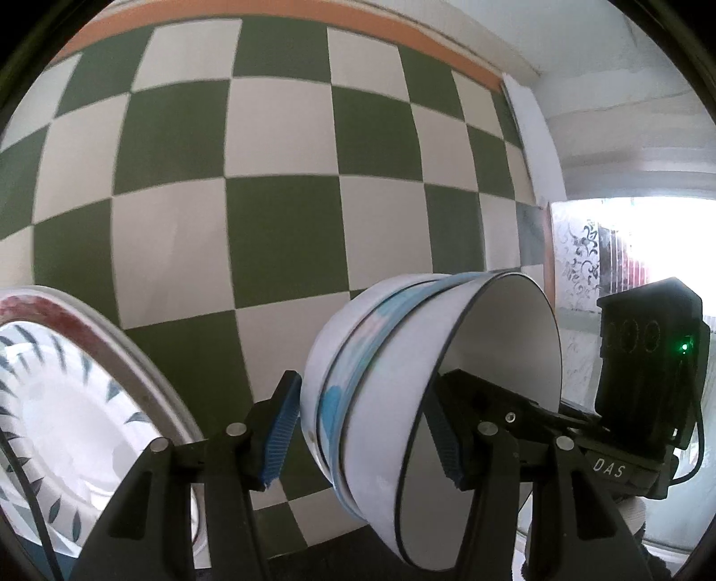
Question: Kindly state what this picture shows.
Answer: The picture shows a black gripper holding nested bowls in front of a green-and-white checkered surface, with a patterned plate on the left and a bright window on the right.

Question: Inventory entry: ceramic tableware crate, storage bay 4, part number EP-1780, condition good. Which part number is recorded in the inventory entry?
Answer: EP-1780

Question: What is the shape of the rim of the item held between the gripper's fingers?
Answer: Round

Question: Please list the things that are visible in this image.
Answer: Visible are a black gripper, nested white bowls with a blue band, a plate with a leaf-like pattern, a green-and-white checkered surface and a bright window.

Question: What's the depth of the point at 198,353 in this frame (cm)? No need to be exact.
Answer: Estimated at 14 centimeters.

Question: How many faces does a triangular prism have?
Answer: Five faces

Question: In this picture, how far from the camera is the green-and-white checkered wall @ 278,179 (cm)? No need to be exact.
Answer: About 15 centimeters.

